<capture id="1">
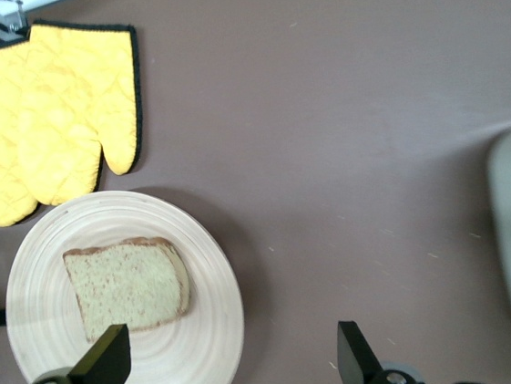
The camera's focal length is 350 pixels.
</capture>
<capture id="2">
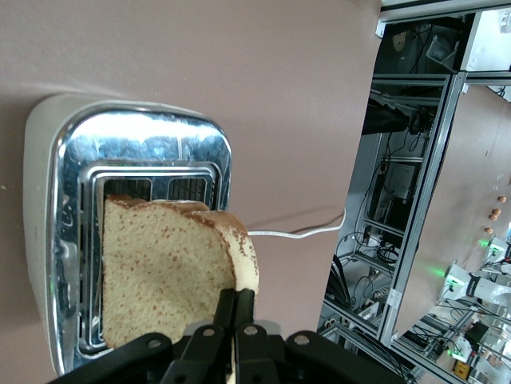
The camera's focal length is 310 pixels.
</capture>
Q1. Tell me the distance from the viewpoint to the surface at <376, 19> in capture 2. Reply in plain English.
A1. The surface at <376, 19> in capture 2 appears at a camera distance of 68.3cm.

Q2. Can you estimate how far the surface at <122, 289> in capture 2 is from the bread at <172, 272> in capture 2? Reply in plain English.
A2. The 3D distance between the bread at <172, 272> in capture 2 and the surface at <122, 289> in capture 2 comes to 5.9cm.

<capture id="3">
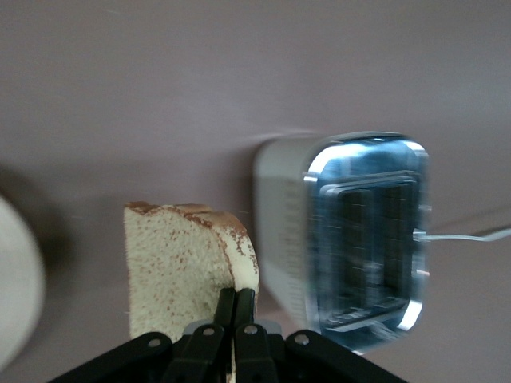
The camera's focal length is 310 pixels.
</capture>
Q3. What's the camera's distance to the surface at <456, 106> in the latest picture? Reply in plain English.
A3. The surface at <456, 106> in the latest picture has a depth from the camera of 57.0cm.

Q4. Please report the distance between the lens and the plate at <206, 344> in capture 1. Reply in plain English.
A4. The estimated depth of the plate at <206, 344> in capture 1 from the camera is 41.3cm.

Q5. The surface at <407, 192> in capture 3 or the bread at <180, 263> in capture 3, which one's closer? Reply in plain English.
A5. Of the bread at <180, 263> in capture 3 and the surface at <407, 192> in capture 3, the shallower in depth is the bread at <180, 263> in capture 3.

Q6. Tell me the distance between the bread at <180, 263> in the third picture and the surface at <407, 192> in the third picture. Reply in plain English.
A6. A straight line from the bread at <180, 263> in the third picture to the surface at <407, 192> in the third picture would be 26.8cm long.

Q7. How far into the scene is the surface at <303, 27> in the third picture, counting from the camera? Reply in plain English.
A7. The surface at <303, 27> in the third picture has a depth from the camera of 45.6cm.

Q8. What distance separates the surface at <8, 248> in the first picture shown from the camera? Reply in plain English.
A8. The surface at <8, 248> in the first picture shown has a depth from the camera of 48.1cm.

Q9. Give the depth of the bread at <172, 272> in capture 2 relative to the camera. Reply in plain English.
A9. Relative to the camera, the bread at <172, 272> in capture 2 sits at a depth of 18.4cm.

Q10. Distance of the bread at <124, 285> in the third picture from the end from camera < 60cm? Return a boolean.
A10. true

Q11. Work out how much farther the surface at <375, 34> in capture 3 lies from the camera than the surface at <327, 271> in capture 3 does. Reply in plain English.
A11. From the viewpoint, the surface at <375, 34> in capture 3 is farther than the surface at <327, 271> in capture 3 by approximately 17.6cm.

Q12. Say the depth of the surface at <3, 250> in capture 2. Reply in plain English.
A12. Measured from the camera, the surface at <3, 250> in capture 2 is 34.3cm away.

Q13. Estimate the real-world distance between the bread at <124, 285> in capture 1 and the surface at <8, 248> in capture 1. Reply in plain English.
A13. Measured point to point, the bread at <124, 285> in capture 1 and the surface at <8, 248> in capture 1 are 20.0cm apart.

